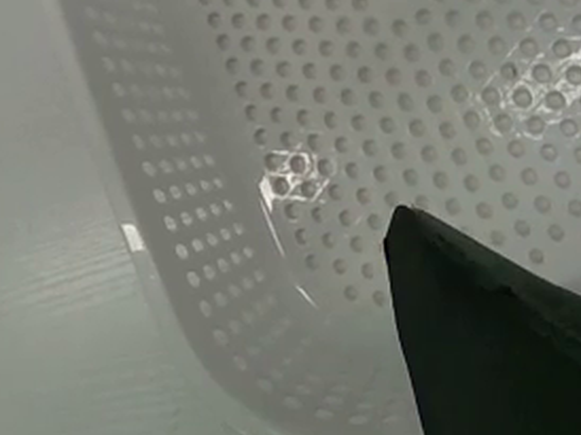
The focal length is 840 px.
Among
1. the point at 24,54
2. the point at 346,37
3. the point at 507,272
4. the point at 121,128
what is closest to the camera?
the point at 507,272

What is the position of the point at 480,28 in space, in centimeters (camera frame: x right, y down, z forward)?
(7.8, -7.9, 35.4)

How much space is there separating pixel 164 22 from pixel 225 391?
168 mm

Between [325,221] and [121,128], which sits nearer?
[121,128]

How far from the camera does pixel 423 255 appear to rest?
0.438 ft

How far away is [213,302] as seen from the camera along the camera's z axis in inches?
12.82

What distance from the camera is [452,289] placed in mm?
121

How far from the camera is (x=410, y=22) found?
0.359m

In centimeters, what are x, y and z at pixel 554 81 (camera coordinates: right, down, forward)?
(10.4, -5.5, 34.6)

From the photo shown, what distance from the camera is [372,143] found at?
1.197 ft

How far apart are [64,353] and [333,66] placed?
191 millimetres

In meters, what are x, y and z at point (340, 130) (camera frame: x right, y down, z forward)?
(0.021, -0.038, 0.368)

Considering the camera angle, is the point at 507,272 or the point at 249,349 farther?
the point at 249,349

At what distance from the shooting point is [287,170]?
0.375m

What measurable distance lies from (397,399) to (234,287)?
0.074 metres

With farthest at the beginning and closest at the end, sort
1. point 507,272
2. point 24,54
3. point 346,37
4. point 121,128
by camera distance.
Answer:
point 24,54
point 346,37
point 121,128
point 507,272

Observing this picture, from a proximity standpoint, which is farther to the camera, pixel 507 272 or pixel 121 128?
pixel 121 128

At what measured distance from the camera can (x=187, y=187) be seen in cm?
34.3

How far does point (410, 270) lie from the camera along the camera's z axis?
141mm

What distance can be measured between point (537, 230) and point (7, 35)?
275 millimetres

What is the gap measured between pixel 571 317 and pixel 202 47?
298 mm

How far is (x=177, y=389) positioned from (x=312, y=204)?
10.9 cm

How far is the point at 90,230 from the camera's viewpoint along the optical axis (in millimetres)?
408
